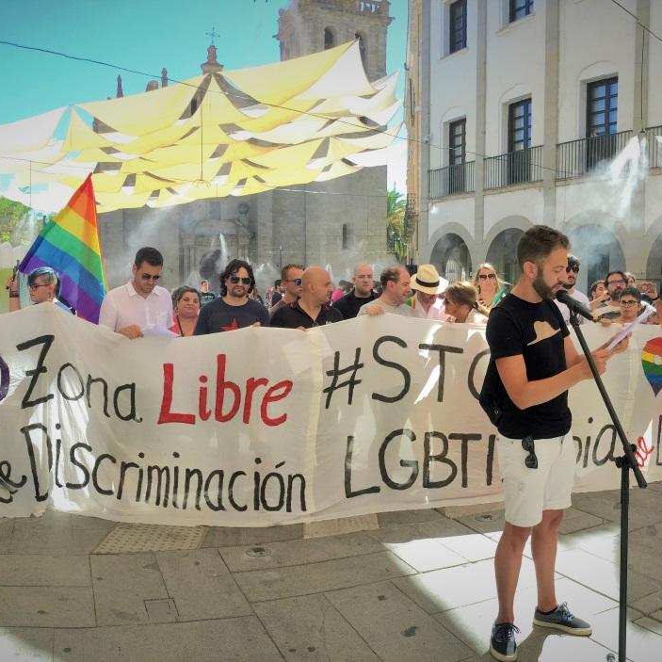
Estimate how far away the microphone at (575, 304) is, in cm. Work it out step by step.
Edges: (559, 290), (592, 321)
True size across the view ≈ 17.0 cm
Size in pixels = sqrt((592 - 559)^2 + (321 - 290)^2) = 45 px
Focal length ≈ 720 px
Distance from the camera = focal length * true size / size in pixels = 720 * 17.0 / 45 = 272.0 cm
